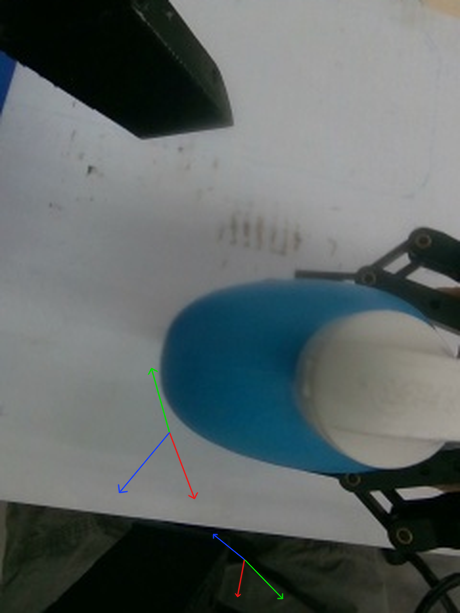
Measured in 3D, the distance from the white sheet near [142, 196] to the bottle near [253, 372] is 0.264 m.
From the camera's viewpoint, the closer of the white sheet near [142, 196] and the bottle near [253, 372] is the bottle.
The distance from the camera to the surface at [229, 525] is 0.336 m.
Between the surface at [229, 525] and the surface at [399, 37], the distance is 0.470 m.
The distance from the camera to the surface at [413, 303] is 0.144 m.
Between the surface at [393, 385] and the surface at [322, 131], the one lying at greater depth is the surface at [322, 131].
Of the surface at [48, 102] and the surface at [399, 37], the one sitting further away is the surface at [399, 37].
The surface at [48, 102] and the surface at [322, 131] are 0.236 m apart.
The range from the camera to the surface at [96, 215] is 0.330 m.
